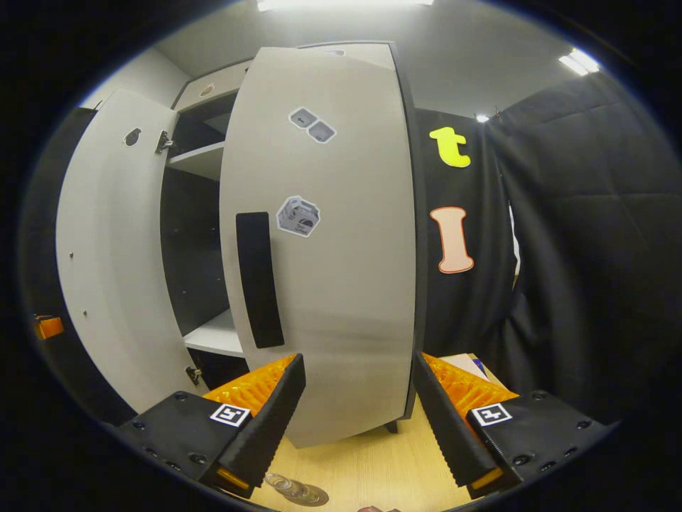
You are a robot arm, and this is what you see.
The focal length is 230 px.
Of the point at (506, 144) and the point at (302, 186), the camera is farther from the point at (506, 144).
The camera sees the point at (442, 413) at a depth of 7.1 centimeters.
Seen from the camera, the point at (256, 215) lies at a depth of 25.6 centimeters.
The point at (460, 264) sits 86.2 centimeters from the camera.
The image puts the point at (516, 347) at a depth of 72.5 centimeters.
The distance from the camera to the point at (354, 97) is 27.1 centimeters.
